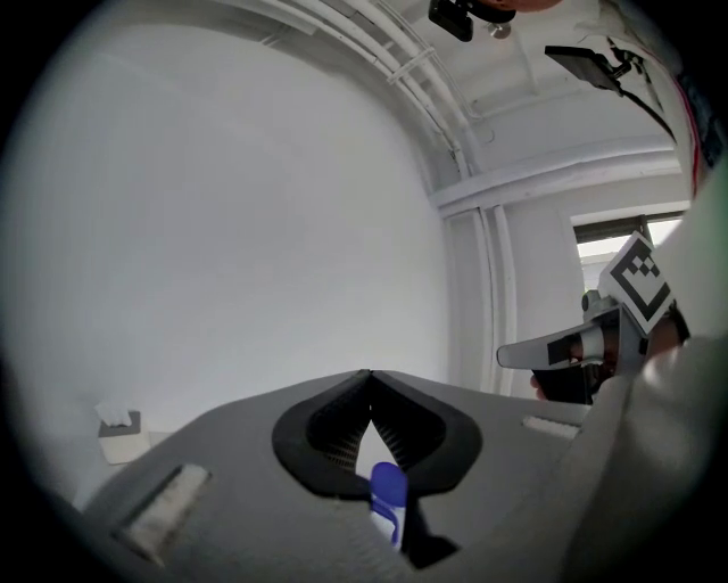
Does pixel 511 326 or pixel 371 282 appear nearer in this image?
pixel 371 282

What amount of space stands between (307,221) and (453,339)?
138.9cm

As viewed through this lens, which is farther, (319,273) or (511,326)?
(511,326)

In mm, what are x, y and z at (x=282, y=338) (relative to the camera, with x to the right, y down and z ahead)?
(-246, 157, 464)

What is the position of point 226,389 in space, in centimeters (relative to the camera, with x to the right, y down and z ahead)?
(-36.9, 27.8, 33.8)

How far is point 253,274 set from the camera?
42.7 centimetres

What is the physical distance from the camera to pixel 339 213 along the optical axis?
2.151 ft

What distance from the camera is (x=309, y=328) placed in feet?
1.728

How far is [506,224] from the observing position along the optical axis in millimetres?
1118

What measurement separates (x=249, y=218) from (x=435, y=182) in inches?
65.68

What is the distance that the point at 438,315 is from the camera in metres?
1.156

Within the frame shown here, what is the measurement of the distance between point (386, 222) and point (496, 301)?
1032 mm

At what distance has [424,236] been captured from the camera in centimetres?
114.5

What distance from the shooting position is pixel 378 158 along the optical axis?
2.916 feet

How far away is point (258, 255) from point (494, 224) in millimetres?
1612

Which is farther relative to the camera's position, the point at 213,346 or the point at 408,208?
the point at 408,208

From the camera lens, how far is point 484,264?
1.210 m

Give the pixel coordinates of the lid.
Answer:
[389, 492]
